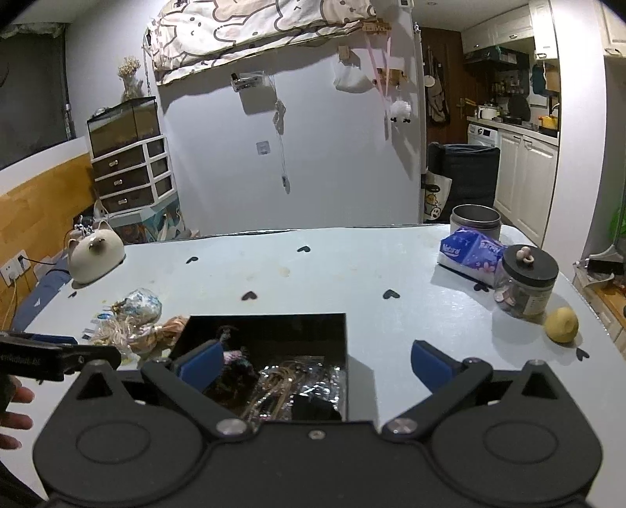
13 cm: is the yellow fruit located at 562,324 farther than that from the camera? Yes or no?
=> yes
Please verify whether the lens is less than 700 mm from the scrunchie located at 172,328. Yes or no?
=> yes
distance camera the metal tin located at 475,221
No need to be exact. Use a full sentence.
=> Measured from the camera, the metal tin located at 475,221 is 50 cm away.
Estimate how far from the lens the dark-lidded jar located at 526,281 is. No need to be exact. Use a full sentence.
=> In camera coordinates, the dark-lidded jar located at 526,281 has a depth of 33 cm.
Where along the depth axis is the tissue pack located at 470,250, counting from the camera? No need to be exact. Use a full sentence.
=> Along the camera's viewing axis, the tissue pack located at 470,250 is 44 cm out.
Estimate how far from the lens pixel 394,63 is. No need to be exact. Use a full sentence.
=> Pixel 394,63 lies at roughly 89 cm from the camera.
